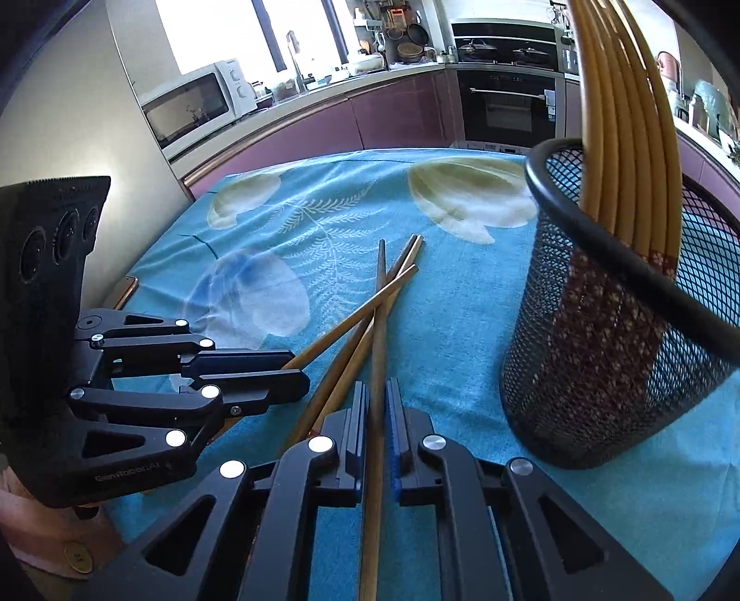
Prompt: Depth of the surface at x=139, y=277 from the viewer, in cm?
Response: 29.4 centimetres

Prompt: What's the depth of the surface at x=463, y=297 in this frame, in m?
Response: 0.156 metres

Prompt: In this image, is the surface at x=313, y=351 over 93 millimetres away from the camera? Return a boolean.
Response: true

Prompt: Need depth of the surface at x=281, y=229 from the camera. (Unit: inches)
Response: 9.7 inches

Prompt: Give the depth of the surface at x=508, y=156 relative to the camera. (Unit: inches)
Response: 8.9 inches

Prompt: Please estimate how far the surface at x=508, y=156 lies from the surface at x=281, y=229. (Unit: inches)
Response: 9.3 inches

